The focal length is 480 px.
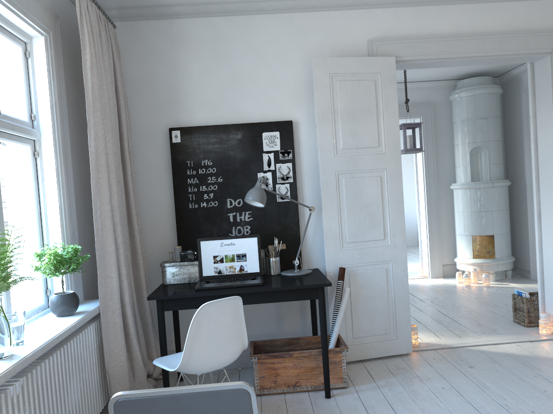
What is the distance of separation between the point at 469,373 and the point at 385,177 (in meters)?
1.54

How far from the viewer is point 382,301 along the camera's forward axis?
147 inches

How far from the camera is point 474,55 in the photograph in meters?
3.77

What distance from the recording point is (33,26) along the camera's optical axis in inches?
104

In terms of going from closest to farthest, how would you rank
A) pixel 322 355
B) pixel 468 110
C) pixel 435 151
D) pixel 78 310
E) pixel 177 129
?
pixel 78 310 → pixel 322 355 → pixel 177 129 → pixel 468 110 → pixel 435 151

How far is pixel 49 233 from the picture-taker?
282 cm

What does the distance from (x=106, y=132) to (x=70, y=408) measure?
1.60 meters

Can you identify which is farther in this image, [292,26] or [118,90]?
[292,26]

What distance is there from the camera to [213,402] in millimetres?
1387

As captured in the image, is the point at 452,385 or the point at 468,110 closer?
the point at 452,385

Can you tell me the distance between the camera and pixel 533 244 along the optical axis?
6271 millimetres

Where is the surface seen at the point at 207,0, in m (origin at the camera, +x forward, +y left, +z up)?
(3.55, 0.52, 1.60)

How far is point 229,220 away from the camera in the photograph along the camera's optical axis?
3701mm

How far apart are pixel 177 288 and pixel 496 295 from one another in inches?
160

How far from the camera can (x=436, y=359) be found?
3671 mm

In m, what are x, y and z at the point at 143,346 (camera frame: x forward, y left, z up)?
(3.31, 0.92, -0.91)

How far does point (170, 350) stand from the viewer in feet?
12.4

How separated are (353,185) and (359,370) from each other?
1386 mm

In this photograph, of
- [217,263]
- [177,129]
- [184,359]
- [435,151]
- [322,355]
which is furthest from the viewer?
[435,151]

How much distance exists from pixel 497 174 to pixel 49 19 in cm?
559

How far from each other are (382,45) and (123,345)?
2880mm

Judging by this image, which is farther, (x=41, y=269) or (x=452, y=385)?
(x=452, y=385)

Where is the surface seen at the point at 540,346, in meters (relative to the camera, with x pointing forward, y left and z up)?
(3.80, -2.10, -1.04)
